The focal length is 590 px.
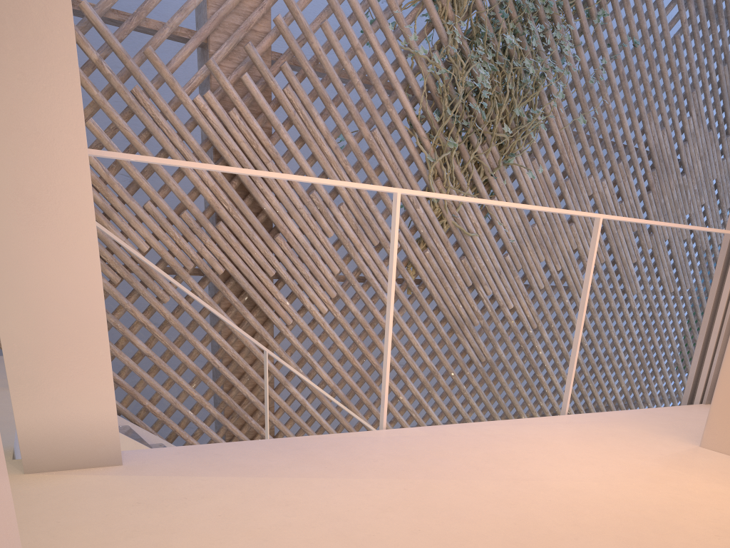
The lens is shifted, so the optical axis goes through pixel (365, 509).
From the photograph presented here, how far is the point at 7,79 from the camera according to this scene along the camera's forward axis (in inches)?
30.3

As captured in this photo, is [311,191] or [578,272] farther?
[578,272]

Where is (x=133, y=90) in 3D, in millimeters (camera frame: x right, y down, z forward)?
(-778, -1411, 1973)

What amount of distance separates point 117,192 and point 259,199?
0.53 metres

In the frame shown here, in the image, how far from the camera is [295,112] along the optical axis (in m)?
2.28

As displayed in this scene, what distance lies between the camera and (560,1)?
2.77 metres

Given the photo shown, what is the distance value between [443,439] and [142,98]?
1704mm

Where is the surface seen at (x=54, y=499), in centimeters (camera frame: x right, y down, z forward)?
(-45, -1, 86)

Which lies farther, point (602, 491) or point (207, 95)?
point (207, 95)

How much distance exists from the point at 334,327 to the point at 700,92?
2.79m

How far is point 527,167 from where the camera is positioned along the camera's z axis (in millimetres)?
2994

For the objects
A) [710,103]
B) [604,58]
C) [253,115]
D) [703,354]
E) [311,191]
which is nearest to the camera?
[703,354]

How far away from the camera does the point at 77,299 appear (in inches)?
35.2

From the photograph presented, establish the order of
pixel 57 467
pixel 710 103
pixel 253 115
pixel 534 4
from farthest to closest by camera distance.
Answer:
pixel 710 103, pixel 534 4, pixel 253 115, pixel 57 467

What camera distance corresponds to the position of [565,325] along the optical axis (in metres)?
3.54

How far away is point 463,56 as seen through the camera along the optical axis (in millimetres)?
2600

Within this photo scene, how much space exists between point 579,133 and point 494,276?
88cm

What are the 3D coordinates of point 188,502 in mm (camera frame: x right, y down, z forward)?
(-262, -11, 870)

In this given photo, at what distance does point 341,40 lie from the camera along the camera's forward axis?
142 inches

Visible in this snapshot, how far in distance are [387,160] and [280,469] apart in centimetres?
212

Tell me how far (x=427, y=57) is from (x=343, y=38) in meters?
1.57

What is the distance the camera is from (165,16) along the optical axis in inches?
125

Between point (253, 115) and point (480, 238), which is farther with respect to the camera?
point (480, 238)
